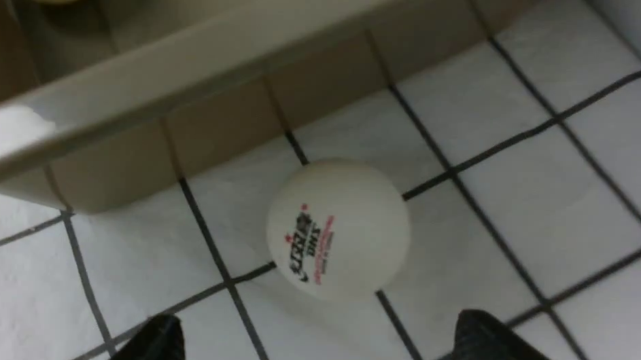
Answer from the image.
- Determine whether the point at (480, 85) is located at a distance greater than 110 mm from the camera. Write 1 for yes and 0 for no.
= 1
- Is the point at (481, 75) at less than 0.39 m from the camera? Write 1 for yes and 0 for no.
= 1
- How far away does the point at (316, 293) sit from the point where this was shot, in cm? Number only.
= 16.6
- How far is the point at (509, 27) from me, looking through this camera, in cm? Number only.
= 22.5
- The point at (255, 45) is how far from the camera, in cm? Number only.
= 12.1
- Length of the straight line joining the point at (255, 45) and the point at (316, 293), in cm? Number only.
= 7.3
